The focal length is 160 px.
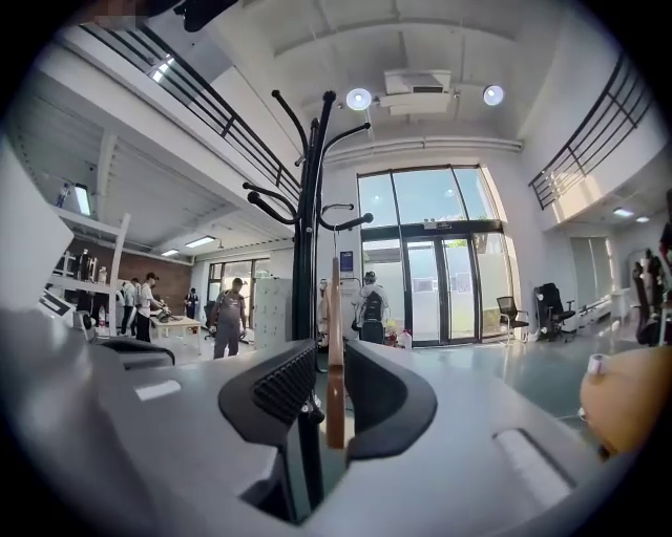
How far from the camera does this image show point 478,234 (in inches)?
110.20

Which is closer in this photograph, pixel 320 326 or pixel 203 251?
pixel 320 326

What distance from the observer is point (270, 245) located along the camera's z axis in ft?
12.709

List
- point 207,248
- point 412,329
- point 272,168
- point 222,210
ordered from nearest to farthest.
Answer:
point 222,210 < point 272,168 < point 412,329 < point 207,248

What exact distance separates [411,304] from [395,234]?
1526mm

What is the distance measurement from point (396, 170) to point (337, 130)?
6.741 ft

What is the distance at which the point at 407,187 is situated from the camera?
345.2cm

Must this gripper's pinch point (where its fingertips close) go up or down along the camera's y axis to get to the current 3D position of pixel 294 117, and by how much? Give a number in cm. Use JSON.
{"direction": "up", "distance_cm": 44.9}

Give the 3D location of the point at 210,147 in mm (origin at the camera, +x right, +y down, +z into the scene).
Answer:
(-1281, -1188, 1152)

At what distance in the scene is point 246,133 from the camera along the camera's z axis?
184.0 centimetres

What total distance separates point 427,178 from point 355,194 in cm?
187.9

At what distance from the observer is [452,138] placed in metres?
2.589

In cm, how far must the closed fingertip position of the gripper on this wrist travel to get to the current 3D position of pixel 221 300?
287.0

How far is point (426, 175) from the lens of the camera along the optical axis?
3.357 metres

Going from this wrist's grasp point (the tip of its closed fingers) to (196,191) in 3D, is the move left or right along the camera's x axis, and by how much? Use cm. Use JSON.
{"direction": "left", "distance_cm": 204.2}

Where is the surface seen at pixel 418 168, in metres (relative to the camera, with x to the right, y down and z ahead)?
(2.114, -2.426, 3.441)

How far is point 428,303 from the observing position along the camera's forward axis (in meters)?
2.913

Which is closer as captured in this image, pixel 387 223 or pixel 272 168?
pixel 272 168

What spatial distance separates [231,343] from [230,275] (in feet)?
10.205

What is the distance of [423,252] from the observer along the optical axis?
313.5 cm

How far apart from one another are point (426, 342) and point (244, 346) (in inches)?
163.59

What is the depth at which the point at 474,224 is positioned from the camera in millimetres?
2817

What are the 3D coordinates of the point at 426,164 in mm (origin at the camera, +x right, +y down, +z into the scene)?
(2319, -2523, 3335)

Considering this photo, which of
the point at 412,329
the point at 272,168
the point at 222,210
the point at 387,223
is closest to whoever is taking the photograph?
the point at 222,210

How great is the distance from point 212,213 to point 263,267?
2174 millimetres

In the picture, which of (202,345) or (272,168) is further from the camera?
(202,345)

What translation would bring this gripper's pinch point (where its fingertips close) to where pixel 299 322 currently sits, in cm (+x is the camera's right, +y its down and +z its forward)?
(-6.2, 6.2, 18.6)
